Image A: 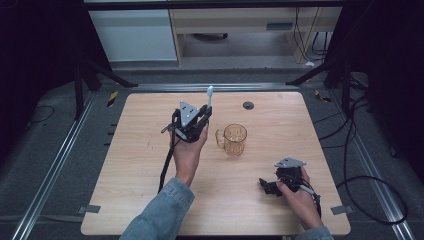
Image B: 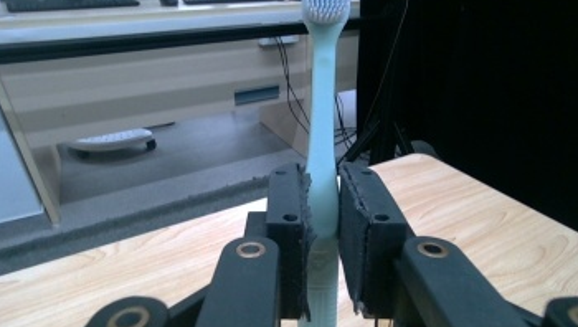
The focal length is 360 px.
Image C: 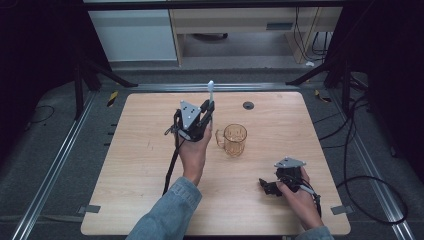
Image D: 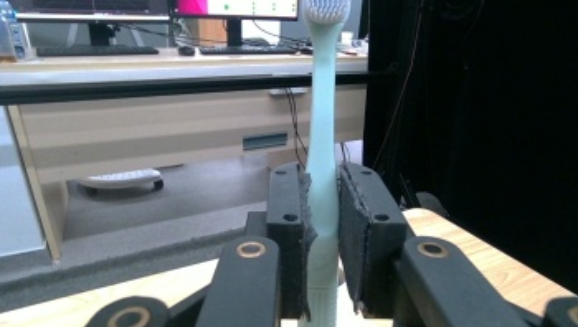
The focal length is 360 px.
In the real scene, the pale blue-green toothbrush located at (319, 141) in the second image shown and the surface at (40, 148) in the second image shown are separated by 159cm, point to point.
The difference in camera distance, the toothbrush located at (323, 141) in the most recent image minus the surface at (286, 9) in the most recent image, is -163cm.
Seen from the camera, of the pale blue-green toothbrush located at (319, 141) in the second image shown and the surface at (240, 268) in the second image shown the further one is the pale blue-green toothbrush located at (319, 141) in the second image shown.
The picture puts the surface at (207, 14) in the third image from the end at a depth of 122cm.
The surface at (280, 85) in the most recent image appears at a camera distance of 118cm.
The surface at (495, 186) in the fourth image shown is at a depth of 130cm.
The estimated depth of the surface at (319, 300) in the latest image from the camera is 11cm.
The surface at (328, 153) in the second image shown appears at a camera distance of 11cm.
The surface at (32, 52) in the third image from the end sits 87cm from the camera.
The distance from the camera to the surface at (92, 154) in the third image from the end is 183cm.
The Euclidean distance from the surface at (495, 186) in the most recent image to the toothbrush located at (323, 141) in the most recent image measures 141cm.
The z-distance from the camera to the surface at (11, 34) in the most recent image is 113cm.
